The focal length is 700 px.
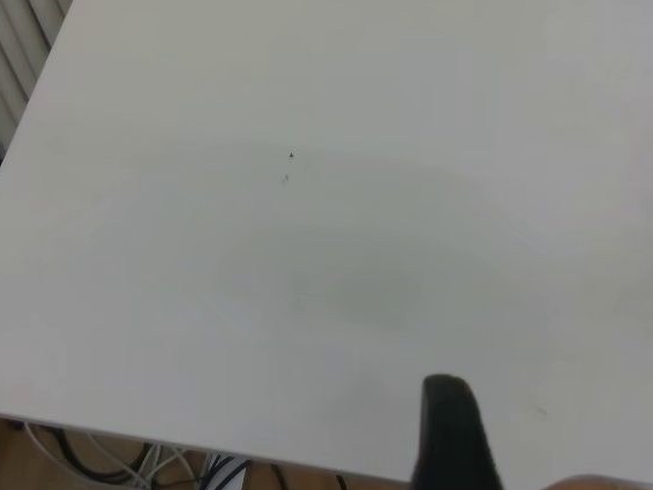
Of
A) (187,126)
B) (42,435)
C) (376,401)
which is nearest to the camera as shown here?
(376,401)

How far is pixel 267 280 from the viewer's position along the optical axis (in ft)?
1.724

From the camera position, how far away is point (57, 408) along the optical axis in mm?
482

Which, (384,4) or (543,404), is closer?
(543,404)

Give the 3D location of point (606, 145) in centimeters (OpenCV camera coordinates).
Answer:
(22.8, -8.1, 58.1)

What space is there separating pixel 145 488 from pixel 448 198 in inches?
51.52

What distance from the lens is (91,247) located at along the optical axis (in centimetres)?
53.7

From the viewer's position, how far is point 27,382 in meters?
0.490

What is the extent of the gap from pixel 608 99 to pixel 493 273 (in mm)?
197

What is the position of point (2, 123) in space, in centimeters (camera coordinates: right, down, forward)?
(-49.7, -18.6, 110.8)

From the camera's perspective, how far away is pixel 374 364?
1.632ft

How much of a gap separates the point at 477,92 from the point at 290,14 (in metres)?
0.181

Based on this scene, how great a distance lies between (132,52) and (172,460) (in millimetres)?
1233

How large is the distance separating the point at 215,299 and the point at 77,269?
0.105 m

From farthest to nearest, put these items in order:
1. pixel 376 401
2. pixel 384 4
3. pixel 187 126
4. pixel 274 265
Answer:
pixel 384 4 > pixel 187 126 > pixel 274 265 > pixel 376 401

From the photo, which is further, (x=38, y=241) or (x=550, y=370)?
(x=38, y=241)

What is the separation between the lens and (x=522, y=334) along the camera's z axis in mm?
508

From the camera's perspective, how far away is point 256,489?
156.9cm

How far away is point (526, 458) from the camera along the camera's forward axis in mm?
470

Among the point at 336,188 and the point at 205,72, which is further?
the point at 205,72

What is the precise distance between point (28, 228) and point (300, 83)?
9.76 inches

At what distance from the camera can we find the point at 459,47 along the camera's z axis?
0.626 m

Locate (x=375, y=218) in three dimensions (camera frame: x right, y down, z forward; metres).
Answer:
(0.038, -0.021, 0.550)
